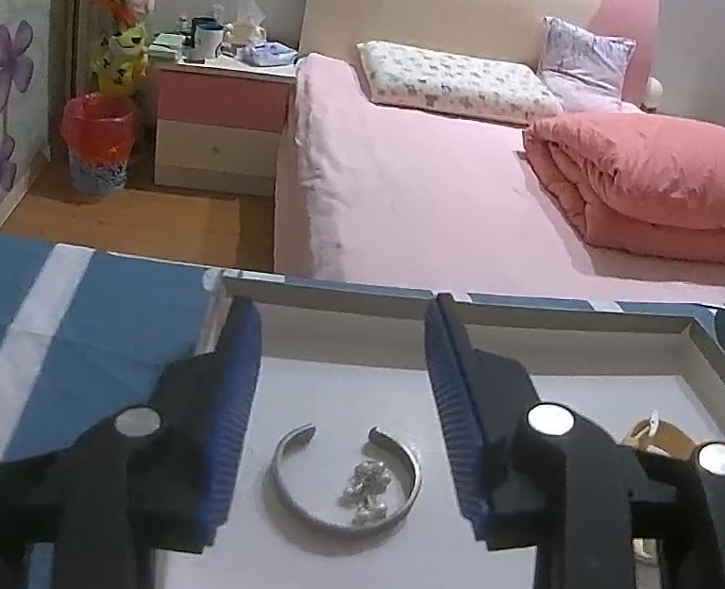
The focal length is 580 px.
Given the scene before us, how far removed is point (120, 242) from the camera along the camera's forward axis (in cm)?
162.7

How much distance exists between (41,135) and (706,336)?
2.044 m

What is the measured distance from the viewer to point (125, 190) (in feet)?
6.085

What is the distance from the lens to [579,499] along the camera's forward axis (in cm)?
6.7

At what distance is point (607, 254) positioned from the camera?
3.943ft

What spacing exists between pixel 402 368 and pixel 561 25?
2050 millimetres

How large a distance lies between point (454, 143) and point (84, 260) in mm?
1331

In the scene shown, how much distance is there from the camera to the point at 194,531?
0.230ft

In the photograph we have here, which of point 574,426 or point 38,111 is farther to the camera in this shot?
point 38,111

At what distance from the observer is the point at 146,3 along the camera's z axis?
1.706 metres

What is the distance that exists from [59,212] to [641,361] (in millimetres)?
1764

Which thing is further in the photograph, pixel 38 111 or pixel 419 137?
pixel 38 111

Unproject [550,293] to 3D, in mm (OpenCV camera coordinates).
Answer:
(347, 6, 1040)

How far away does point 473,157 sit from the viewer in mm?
1488

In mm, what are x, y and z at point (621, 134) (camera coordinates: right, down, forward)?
(607, -347, 1216)

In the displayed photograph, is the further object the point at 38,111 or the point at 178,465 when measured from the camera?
the point at 38,111

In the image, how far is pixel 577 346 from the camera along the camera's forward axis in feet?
1.187

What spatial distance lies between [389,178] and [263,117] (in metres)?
0.728

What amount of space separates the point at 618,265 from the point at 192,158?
140.0 cm

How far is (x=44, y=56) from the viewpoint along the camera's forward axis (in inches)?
65.05

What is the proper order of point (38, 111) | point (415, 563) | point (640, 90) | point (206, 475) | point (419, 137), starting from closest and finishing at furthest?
point (206, 475), point (415, 563), point (419, 137), point (38, 111), point (640, 90)

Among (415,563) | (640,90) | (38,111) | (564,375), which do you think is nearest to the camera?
(415,563)

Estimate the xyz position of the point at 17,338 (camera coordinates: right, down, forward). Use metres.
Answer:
(-0.190, 0.033, 0.283)
